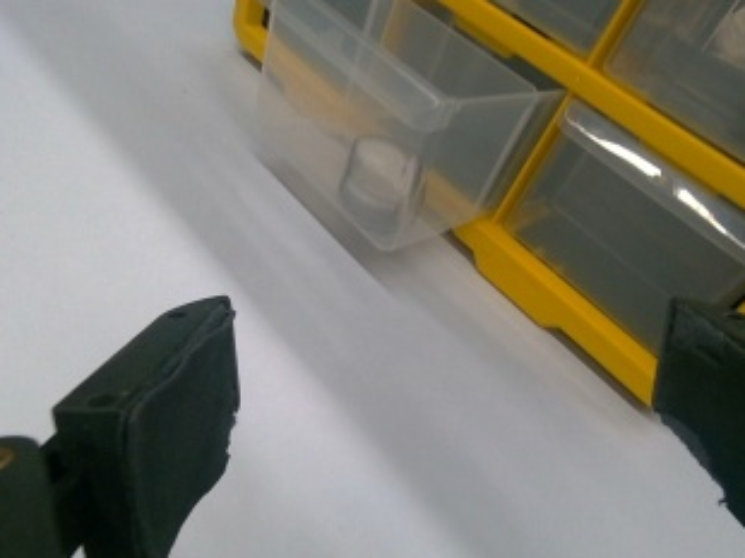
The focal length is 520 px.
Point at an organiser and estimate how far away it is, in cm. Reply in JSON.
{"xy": [400, 114], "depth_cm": 20.0}
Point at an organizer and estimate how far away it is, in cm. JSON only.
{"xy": [642, 78], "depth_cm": 23.2}
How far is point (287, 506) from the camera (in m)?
0.167
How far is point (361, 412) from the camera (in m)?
0.204
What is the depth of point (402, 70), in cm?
19.7
